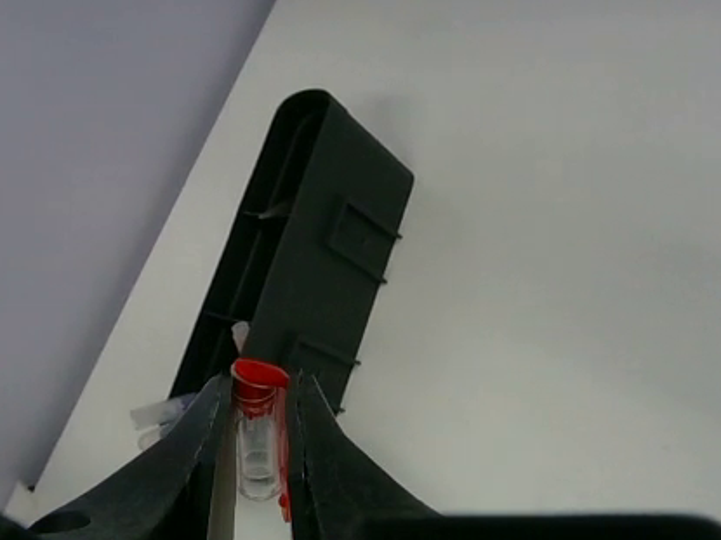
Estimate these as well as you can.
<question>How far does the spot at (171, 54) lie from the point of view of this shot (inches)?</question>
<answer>approximately 26.2 inches</answer>
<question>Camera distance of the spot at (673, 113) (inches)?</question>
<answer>approximately 15.7 inches</answer>
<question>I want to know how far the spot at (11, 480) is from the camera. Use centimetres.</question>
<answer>approximately 64.5 centimetres</answer>
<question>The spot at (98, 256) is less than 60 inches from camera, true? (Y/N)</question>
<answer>Y</answer>
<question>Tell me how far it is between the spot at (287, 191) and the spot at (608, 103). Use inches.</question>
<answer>approximately 8.0 inches</answer>
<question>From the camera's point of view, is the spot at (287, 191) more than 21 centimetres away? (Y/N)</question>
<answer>Y</answer>
